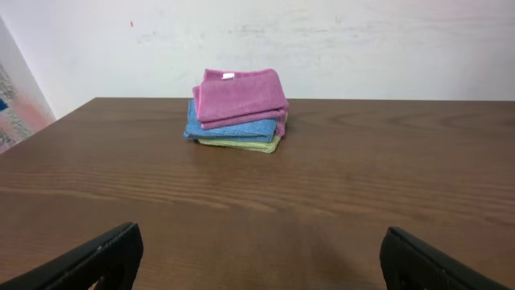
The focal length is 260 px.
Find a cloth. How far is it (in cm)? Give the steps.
Location: (244, 99)
Edges: (194, 94), (287, 103)
Apparent size = sqrt((287 - 194)^2 + (103 - 94)^2) = 93 px
Physical size ≈ 15.2 cm
Depth = focal length * physical size / apparent size = 260 * 15.2 / 93 = 42.5 cm
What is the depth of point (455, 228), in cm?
28.7
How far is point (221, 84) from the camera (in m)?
0.440
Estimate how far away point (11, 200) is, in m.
0.374
